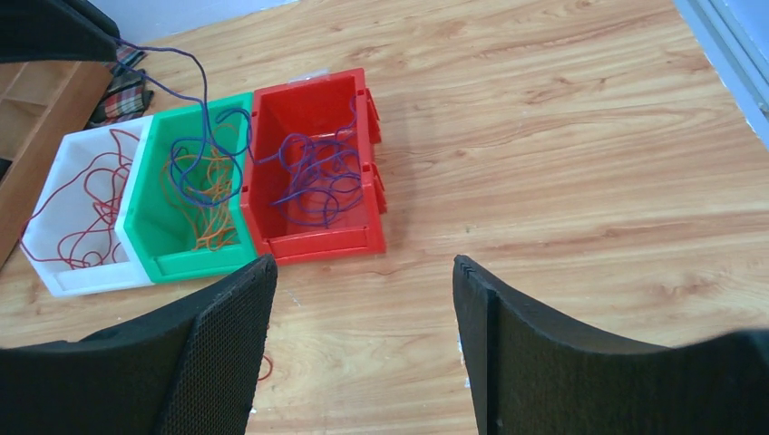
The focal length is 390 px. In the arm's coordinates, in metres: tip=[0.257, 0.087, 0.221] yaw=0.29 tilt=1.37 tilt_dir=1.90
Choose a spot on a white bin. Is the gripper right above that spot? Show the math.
White bin: at (68, 215)
Spot straight below the gripper: (432, 354)
Offset right in the picture ~ -0.380 m
Offset up in the picture ~ 0.148 m
Picture right, in the arm's axes = (cos(yaw), sin(yaw)) = (cos(0.29), sin(0.29)) = (0.958, 0.286)
Picture up, in the arm's axes = (-sin(yaw), cos(yaw)) = (-0.286, 0.958)
Move = offset right * picture right + offset up * picture up = -0.380 * (0.958, 0.286) + 0.148 * (-0.286, 0.958) = (-0.406, 0.033) m
New position = tip + move = (0.257, 0.087) + (-0.406, 0.033) = (-0.149, 0.120) m
Length of the move = sqrt((-0.406)**2 + 0.033**2) = 0.407 m
Lined up (within 0.02 m)? 0.407 >= 0.02, so no
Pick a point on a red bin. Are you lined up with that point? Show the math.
Red bin: at (308, 106)
Spot straight below the gripper: (432, 354)
Offset right in the picture ~ -0.109 m
Offset up in the picture ~ 0.250 m
Picture right, in the arm's axes = (cos(yaw), sin(yaw)) = (cos(0.29), sin(0.29)) = (0.958, 0.286)
Picture up, in the arm's axes = (-sin(yaw), cos(yaw)) = (-0.286, 0.958)
Move = offset right * picture right + offset up * picture up = -0.109 * (0.958, 0.286) + 0.250 * (-0.286, 0.958) = (-0.176, 0.208) m
New position = tip + move = (0.257, 0.087) + (-0.176, 0.208) = (0.081, 0.295) m
Length of the move = sqrt((-0.176)**2 + 0.208**2) = 0.272 m
Lined up (within 0.02 m)? 0.272 >= 0.02, so no
